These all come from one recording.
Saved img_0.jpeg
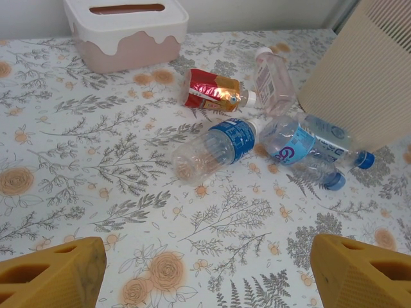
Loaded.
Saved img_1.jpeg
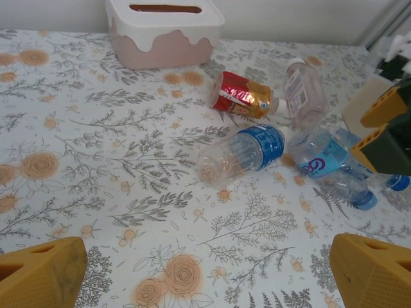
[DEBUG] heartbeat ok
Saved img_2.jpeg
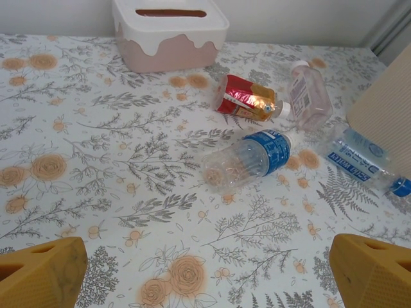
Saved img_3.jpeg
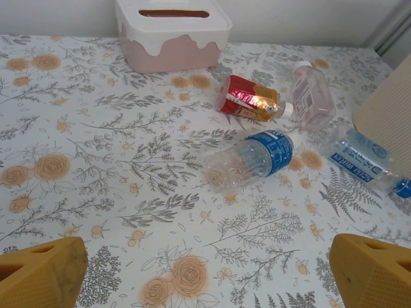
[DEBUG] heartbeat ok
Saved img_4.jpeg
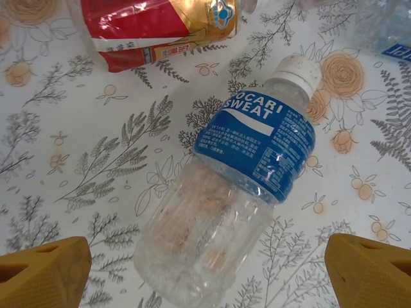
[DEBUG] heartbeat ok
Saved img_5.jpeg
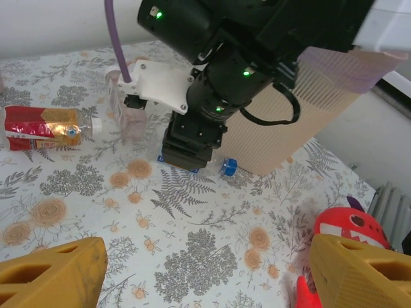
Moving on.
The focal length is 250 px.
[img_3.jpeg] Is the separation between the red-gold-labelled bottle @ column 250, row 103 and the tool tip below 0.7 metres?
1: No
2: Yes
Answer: 2
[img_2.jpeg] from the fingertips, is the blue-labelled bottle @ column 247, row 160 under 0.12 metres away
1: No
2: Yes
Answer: 1
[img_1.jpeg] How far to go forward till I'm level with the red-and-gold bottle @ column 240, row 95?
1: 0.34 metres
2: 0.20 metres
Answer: 1
